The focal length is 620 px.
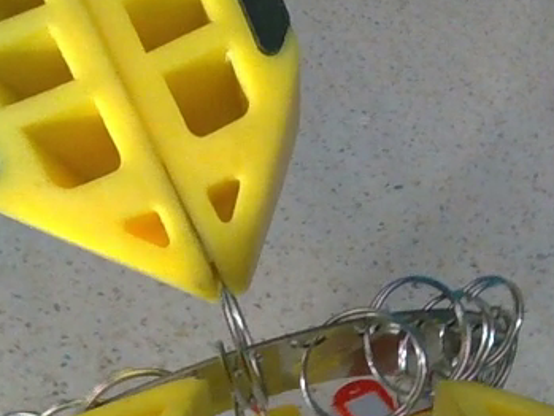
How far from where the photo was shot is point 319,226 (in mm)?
331

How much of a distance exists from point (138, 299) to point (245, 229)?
22.0 cm

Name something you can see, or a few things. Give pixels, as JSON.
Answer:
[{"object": "keys", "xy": [245, 373]}, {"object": "keyring", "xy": [235, 338]}]

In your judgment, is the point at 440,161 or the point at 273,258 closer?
the point at 273,258

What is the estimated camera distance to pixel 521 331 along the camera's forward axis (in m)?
0.295

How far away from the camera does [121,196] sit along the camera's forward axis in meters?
0.087

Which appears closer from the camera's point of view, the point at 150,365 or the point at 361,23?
the point at 150,365

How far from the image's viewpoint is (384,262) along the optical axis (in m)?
0.317

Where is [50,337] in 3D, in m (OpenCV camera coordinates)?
(-0.101, 0.057, 0.284)

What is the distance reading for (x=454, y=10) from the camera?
472 millimetres

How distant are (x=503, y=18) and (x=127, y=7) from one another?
447 mm

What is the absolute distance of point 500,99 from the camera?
1.329 ft

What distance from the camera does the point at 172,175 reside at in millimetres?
88

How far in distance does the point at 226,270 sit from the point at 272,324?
20.7 centimetres

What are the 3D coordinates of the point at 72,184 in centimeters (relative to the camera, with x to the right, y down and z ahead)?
(-2.9, -0.3, 9.0)

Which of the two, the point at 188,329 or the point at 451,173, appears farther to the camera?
the point at 451,173

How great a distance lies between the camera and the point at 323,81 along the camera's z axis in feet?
1.335

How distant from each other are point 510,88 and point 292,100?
366 mm
